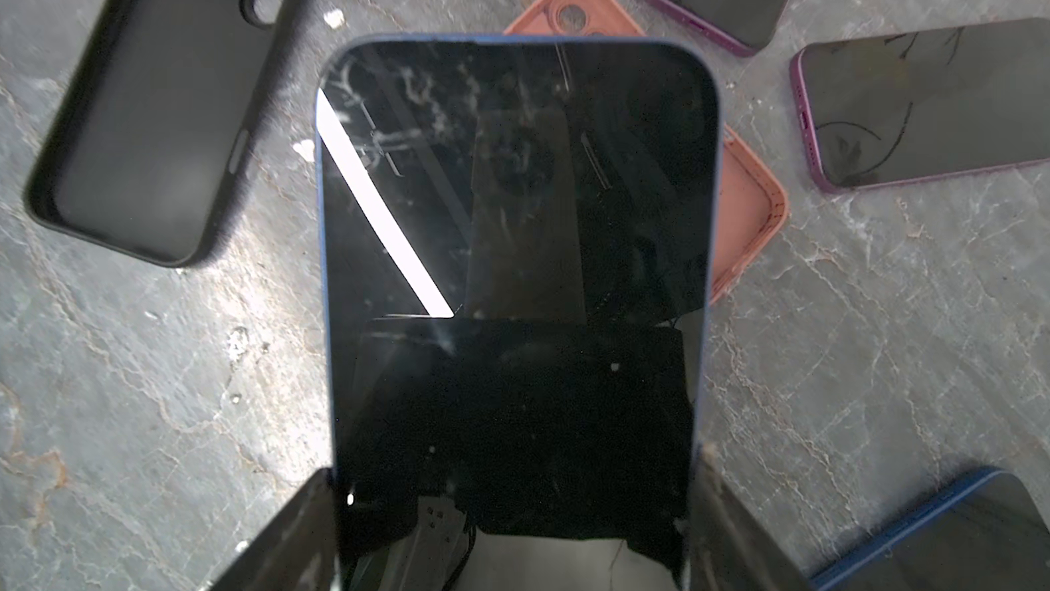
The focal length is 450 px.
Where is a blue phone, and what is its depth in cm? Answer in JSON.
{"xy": [962, 579], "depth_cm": 20.0}
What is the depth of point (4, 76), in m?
0.20
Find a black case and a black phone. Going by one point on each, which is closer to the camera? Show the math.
Black case: pixel (165, 100), depth ≈ 19.8 cm
Black phone: pixel (918, 106), depth ≈ 22.4 cm
Compare the depths: 19.8 < 22.4
Closer to the camera: black case
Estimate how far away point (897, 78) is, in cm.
22.5
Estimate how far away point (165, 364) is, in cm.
18.8
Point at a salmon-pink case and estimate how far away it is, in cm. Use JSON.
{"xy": [577, 8], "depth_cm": 22.2}
